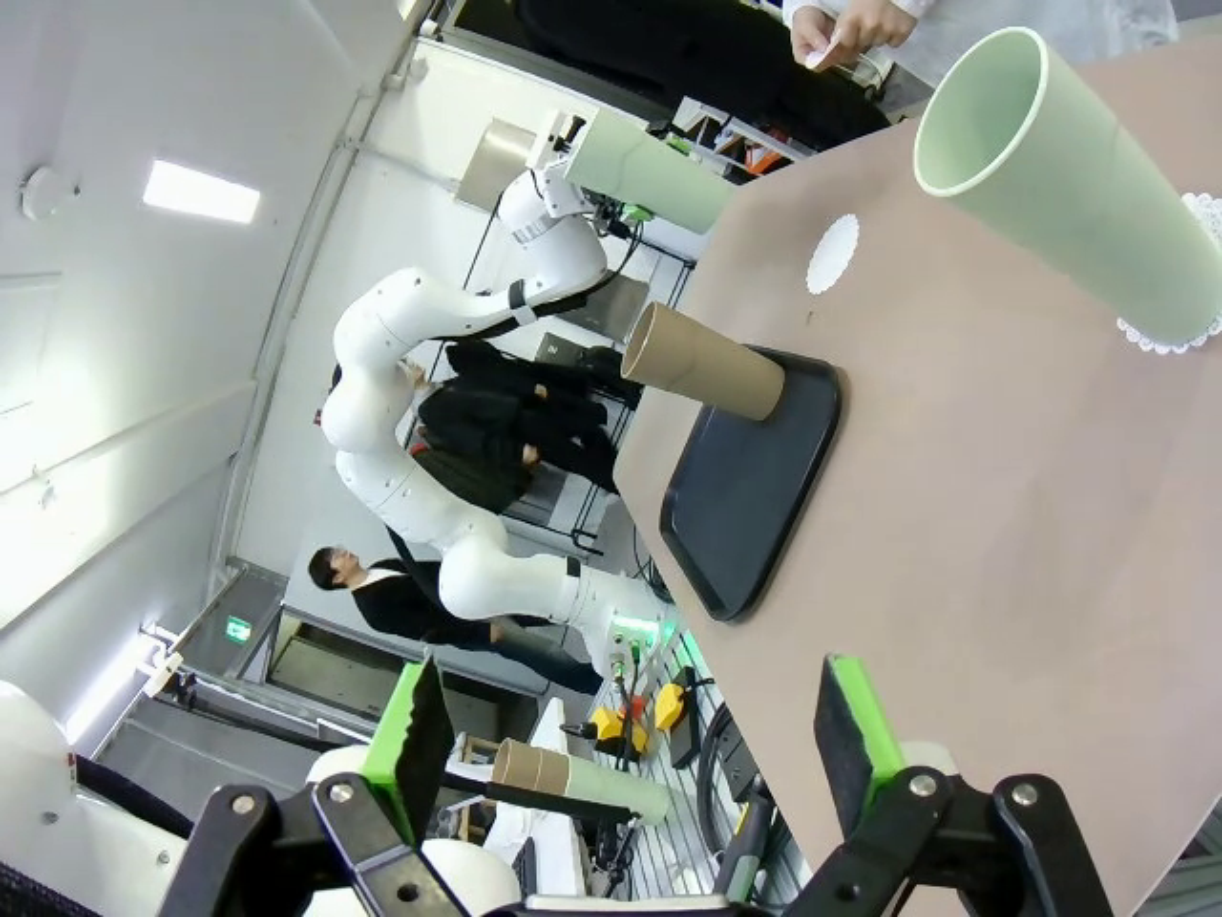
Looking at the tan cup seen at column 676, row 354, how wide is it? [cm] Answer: 6.9
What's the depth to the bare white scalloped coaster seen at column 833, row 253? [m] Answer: 0.692
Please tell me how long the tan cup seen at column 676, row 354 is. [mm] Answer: 170
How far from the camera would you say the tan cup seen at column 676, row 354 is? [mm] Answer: 655
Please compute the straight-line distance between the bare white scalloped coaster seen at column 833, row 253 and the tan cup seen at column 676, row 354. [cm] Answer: 21.6
